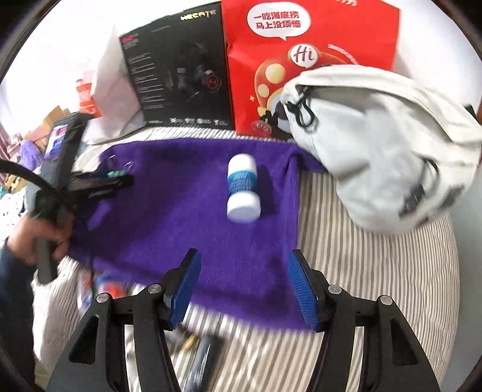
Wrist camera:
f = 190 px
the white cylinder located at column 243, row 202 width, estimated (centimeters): 3.1
